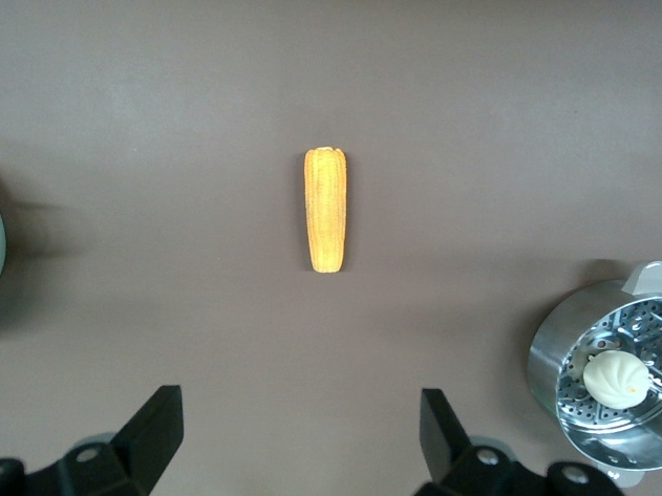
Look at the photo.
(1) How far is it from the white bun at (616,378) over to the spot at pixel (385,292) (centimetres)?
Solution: Roughly 33.3 centimetres in a straight line.
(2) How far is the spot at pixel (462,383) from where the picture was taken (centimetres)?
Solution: It's roughly 58.4 centimetres from the lens.
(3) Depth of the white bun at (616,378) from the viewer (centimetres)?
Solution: 54.2 centimetres from the camera.
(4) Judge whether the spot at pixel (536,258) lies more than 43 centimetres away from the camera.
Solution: yes
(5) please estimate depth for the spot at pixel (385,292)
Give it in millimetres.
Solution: Around 556 millimetres.
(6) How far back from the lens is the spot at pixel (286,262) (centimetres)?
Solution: Approximately 54.7 centimetres.
